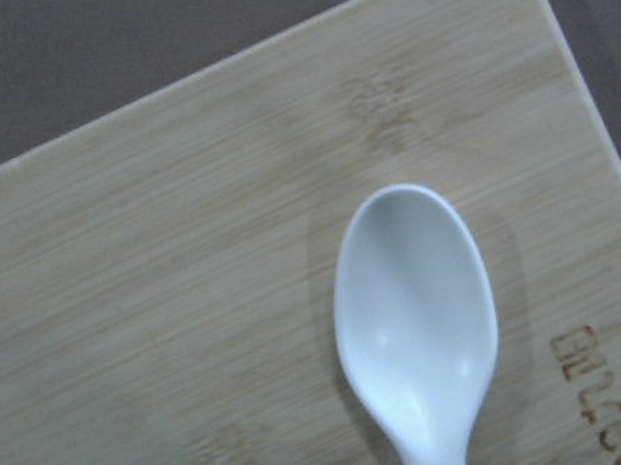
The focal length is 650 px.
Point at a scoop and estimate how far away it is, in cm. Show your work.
Location: (414, 305)
Opposite edges: (341, 359), (494, 359)
Size in pixels = 494 − 341 = 153 px
Physical size ≈ 3.4 cm
Distance from the camera = focal length × physical size / size in pixels = 650 × 3.4 / 153 = 14.4 cm
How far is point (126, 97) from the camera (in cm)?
16.4
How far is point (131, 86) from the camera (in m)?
0.164
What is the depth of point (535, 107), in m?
0.151
